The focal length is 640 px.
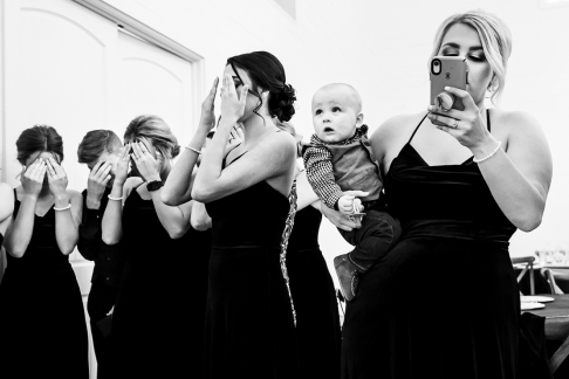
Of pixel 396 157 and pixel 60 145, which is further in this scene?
pixel 60 145

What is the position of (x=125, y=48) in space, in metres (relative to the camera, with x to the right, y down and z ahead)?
(-1.00, -0.89, 4.15)

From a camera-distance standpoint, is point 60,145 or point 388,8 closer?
point 60,145

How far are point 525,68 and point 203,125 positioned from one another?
7.22 m

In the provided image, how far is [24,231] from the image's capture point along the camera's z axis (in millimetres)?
2753

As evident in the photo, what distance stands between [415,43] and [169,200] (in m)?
7.47

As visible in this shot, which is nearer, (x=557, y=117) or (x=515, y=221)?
(x=515, y=221)

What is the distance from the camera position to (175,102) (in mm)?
4663

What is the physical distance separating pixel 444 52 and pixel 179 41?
3318 millimetres

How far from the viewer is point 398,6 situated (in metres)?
9.30

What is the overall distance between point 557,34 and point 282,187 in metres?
7.44

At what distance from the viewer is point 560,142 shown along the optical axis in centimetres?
827

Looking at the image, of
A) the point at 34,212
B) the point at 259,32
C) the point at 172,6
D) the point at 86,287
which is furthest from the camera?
the point at 259,32

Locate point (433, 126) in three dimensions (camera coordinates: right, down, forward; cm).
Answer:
(37, -16, 157)

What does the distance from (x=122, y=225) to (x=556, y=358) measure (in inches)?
77.1

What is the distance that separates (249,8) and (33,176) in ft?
11.0

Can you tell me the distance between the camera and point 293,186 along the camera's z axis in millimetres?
2400

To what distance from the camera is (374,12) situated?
371 inches

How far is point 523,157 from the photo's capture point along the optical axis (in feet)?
4.73

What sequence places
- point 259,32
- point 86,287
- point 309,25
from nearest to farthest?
1. point 86,287
2. point 259,32
3. point 309,25

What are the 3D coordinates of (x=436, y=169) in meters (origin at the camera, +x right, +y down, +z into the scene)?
(0.35, -0.05, 1.45)

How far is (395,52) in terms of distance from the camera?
933 centimetres

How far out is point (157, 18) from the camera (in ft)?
14.0
